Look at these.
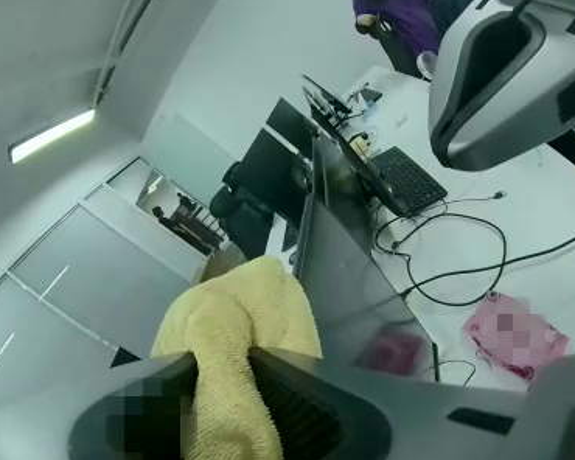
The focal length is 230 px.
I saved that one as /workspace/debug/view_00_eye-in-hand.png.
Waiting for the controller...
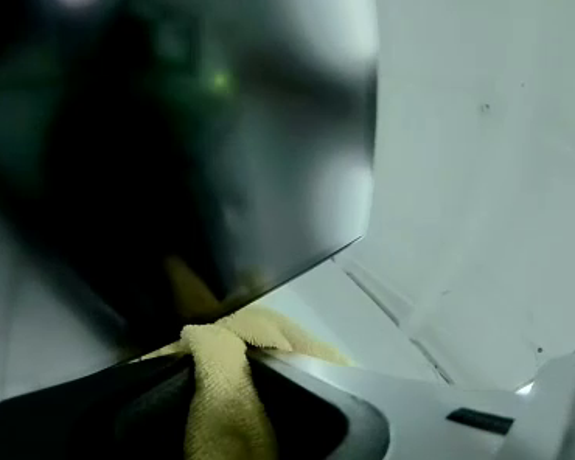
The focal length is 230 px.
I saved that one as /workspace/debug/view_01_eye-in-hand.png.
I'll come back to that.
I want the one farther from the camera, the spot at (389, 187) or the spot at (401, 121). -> spot at (389, 187)
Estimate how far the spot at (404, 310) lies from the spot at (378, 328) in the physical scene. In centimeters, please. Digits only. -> 46
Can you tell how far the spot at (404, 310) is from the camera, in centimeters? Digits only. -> 336
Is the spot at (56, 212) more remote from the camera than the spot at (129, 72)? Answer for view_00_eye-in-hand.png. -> No
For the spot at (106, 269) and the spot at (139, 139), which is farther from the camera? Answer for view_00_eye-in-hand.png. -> spot at (139, 139)
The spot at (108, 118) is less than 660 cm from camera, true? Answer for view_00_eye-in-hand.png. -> Yes
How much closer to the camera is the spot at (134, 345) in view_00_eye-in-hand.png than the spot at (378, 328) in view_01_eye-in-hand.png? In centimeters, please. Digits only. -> 152
